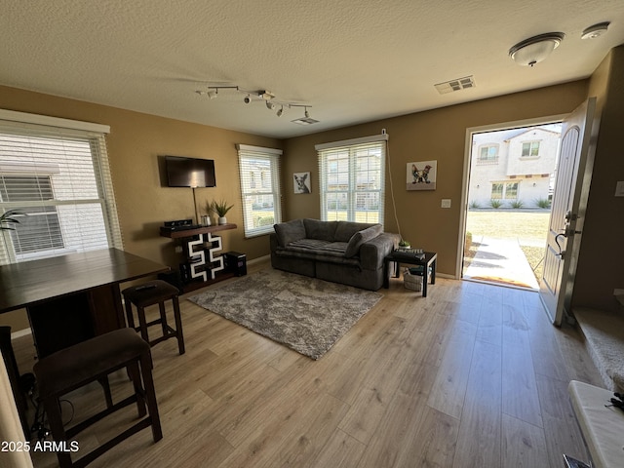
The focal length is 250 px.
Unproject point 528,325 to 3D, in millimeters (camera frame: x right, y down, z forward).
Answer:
(2185, 918, 2527)

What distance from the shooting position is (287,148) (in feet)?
17.8

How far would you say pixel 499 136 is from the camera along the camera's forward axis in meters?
9.72

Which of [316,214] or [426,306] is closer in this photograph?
[426,306]

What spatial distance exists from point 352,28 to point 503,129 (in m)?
2.72

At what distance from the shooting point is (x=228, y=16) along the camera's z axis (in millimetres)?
1608

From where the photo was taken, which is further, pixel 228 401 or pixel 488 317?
pixel 488 317

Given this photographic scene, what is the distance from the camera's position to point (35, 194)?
273 cm

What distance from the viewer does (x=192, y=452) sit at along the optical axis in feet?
4.67

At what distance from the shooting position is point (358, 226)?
172 inches

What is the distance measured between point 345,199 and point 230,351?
337cm

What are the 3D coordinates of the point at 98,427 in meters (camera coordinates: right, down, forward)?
(-1.36, 1.24, 1.60)

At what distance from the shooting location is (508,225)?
7008mm

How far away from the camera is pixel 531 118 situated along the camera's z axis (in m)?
3.05

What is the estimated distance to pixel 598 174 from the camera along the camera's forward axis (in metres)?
2.36

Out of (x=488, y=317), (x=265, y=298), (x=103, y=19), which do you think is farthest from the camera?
(x=265, y=298)

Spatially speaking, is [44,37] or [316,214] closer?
[44,37]

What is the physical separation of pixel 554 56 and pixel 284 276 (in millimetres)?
3996

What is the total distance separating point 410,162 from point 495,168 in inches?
326

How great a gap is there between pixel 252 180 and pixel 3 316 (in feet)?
12.0

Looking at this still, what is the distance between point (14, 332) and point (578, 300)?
5.85 metres

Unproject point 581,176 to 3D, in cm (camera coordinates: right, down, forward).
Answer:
(235, -50, 219)

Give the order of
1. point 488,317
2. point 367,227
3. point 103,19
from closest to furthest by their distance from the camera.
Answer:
point 103,19, point 488,317, point 367,227
